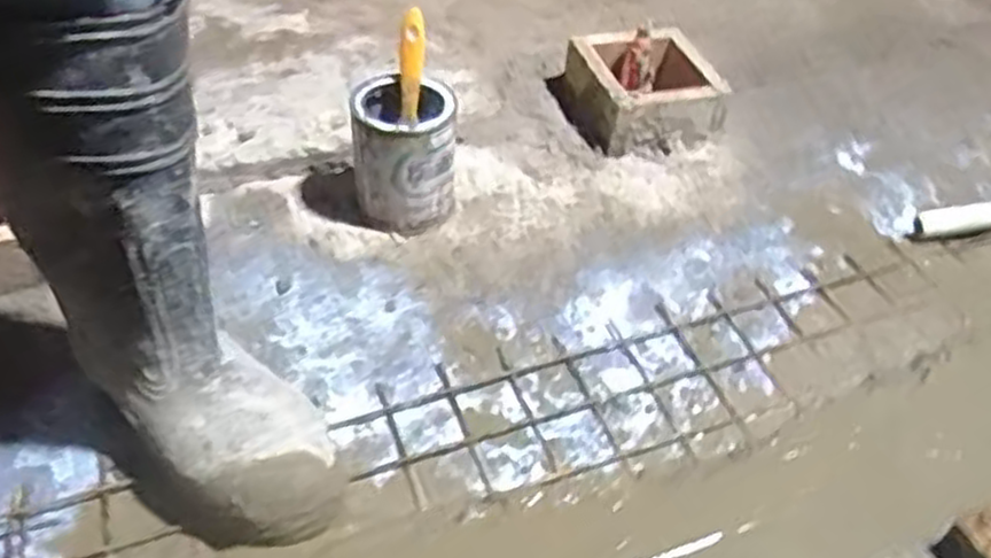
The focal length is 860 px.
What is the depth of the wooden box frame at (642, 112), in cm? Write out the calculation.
Edges: (562, 93), (731, 93)
Physical size ≈ 20.7 cm
Apparent size = 731 - 562 = 169 px
Distance = focal length * physical size / apparent size = 860 * 20.7 / 169 = 105.3 cm
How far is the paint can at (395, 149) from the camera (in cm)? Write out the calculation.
Edges: (394, 73), (394, 233)
Physical size ≈ 16.3 cm
Apparent size = 233 - 73 = 160 px
Distance = focal length * physical size / apparent size = 860 * 16.3 / 160 = 87.6 cm
